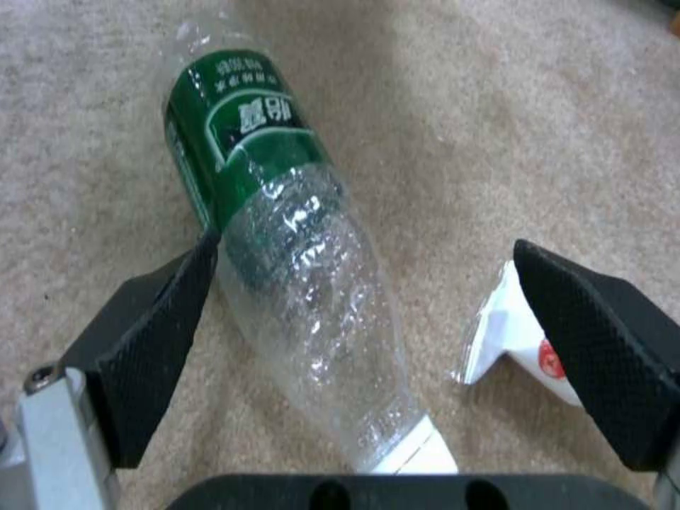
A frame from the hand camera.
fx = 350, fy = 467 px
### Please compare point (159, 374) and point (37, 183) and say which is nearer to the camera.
point (159, 374)

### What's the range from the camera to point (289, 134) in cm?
about 13.2 cm

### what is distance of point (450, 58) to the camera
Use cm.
about 30.9 cm

